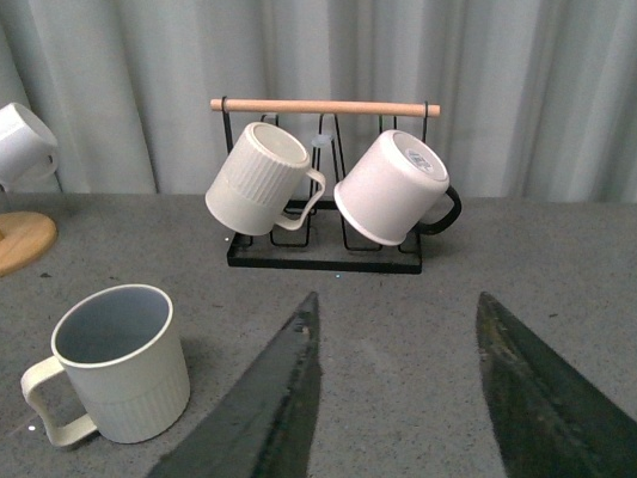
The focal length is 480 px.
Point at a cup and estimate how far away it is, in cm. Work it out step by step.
Location: (116, 347)
Edge pixels: (86, 298), (118, 441)
Apparent size = √((118 - 86)² + (441 - 298)²) = 147 px
Real size ≈ 11.1 cm
Distance = focal length · real size / apparent size = 480 · 11.1 / 147 = 36.2 cm
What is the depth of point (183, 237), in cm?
60.4
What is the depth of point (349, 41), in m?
0.615
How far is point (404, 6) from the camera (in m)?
0.583
